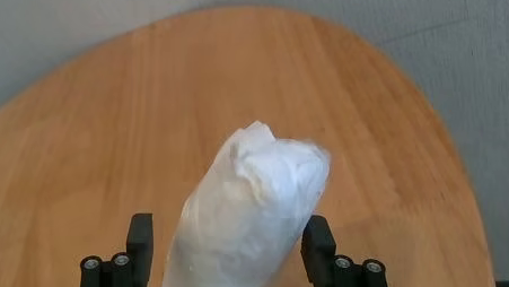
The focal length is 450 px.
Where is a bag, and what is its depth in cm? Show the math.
Position in the image: (244, 224)
Edge pixels: (184, 205), (283, 260)
Size in pixels = sqrt((283 - 184)^2 + (260 - 205)^2) = 113 px
Actual size: about 3.6 cm
Distance = focal length * actual size / size in pixels = 450 * 3.6 / 113 = 14.3 cm
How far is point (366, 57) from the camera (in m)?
0.311
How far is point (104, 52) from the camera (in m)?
0.540
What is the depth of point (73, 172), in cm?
39.2
